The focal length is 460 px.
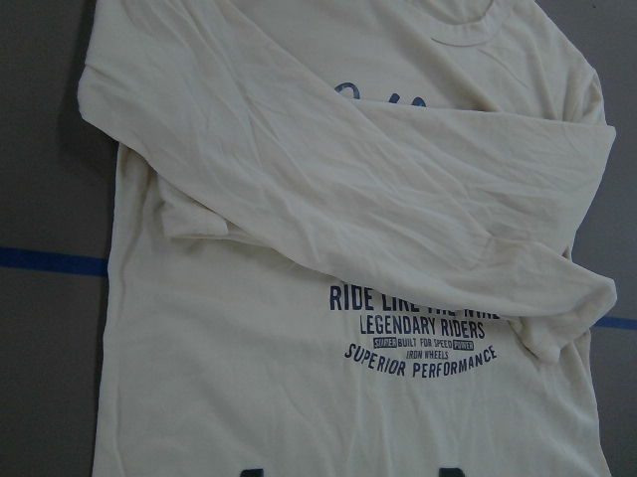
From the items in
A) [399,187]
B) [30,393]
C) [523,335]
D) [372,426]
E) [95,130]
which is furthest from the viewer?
[523,335]

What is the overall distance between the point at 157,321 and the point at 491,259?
0.249 m

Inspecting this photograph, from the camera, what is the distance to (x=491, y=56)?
0.400m

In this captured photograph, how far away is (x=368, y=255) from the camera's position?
1.040 feet

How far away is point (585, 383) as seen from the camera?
397 millimetres

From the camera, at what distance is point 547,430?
37.4cm

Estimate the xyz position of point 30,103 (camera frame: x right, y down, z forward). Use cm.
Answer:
(-15.6, -7.4, 24.9)

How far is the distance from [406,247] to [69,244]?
0.705ft

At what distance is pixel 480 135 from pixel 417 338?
17.5 cm

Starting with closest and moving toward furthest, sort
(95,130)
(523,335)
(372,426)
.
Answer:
(95,130), (372,426), (523,335)

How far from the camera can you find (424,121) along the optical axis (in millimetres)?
358

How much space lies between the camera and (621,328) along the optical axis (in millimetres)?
435

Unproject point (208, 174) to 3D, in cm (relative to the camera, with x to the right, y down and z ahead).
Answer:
(-6.6, -4.0, 27.8)

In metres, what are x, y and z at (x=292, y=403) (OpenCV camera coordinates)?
(-0.017, 0.102, 0.289)

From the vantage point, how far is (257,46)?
30.8 centimetres

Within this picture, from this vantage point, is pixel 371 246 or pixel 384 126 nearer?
pixel 371 246

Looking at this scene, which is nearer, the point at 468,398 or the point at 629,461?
the point at 468,398

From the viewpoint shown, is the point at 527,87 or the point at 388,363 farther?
the point at 527,87

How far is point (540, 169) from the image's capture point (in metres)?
0.398

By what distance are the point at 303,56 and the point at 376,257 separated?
0.149m

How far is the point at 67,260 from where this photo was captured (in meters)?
0.248

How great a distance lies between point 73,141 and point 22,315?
0.317ft
